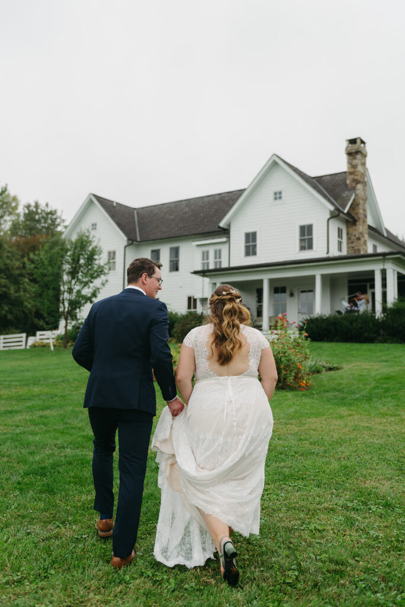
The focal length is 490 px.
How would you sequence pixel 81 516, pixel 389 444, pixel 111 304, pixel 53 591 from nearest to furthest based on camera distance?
pixel 53 591
pixel 111 304
pixel 81 516
pixel 389 444

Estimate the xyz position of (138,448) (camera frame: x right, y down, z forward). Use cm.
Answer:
(-46, 104, 357)

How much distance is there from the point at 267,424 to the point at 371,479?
2374mm

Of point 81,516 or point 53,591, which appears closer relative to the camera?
point 53,591

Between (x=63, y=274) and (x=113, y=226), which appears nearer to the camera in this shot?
(x=63, y=274)

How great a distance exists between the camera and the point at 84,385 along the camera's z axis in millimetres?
12070

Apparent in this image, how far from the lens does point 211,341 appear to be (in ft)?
12.1

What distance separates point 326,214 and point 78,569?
76.5 feet

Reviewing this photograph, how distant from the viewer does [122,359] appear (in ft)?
11.9

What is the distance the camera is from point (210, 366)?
3.71 meters

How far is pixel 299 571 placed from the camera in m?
3.52

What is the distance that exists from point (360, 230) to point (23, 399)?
20.9 meters

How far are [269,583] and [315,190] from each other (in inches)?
918

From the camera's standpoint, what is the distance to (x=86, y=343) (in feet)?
12.9

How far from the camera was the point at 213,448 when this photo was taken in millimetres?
3584

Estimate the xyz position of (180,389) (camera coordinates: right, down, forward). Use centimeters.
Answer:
(-17, 66, 382)

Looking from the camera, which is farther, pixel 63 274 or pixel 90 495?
pixel 63 274

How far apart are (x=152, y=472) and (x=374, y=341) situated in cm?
1572

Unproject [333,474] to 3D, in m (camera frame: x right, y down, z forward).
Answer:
(1.47, 1.92, 5.57)

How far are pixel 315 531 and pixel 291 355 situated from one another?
22.7ft

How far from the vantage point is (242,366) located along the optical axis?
3705mm

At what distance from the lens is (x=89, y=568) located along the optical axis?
3.48 meters

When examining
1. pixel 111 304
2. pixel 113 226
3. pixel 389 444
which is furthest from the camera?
pixel 113 226
